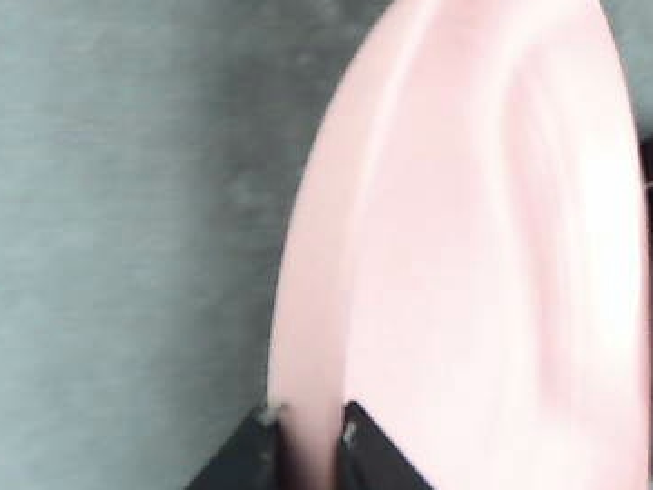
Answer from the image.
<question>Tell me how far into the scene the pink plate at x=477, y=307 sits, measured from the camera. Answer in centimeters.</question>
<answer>20.2 centimetres</answer>
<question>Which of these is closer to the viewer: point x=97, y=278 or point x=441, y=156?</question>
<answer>Point x=441, y=156</answer>
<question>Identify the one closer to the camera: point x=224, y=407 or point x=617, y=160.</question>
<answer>Point x=617, y=160</answer>
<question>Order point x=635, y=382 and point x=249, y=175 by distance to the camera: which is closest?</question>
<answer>Point x=635, y=382</answer>
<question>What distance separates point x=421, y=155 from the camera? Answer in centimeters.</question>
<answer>17.8 centimetres</answer>
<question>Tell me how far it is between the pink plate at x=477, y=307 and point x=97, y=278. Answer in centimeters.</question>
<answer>15.0 centimetres</answer>
